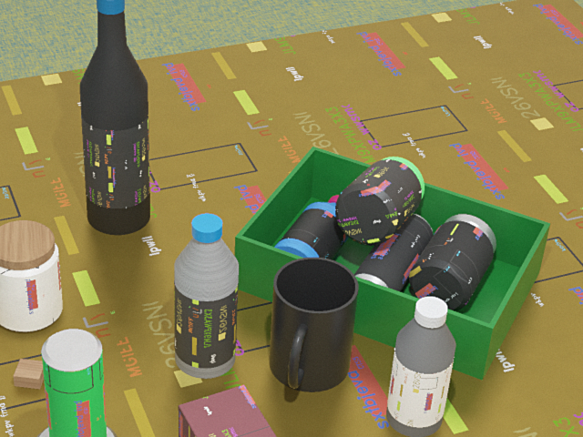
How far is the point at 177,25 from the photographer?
146.71 inches

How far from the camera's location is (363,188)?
140.5 cm

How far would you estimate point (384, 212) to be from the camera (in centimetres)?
140.2

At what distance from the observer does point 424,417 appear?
128.7 cm

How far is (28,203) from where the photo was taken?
1.570 meters

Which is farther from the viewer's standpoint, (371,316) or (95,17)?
(95,17)

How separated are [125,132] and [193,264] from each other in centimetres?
23.8

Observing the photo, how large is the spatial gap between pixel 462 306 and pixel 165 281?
33.6 cm

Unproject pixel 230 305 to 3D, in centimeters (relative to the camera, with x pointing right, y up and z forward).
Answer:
(-6.1, -8.8, 130.7)

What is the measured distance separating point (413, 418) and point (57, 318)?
1.337 ft

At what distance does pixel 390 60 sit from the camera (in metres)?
1.875

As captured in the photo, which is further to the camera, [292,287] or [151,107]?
[151,107]

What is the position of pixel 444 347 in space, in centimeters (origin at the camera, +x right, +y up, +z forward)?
(14.7, -12.4, 124.2)

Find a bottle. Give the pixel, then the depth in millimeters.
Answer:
(421, 370), 1247 millimeters

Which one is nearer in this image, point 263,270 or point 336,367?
point 336,367

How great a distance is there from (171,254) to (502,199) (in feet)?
1.400

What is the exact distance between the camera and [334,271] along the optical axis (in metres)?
1.346

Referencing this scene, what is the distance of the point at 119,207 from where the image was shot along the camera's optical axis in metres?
1.505

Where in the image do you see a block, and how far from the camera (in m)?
(29, 373), 1.325 m
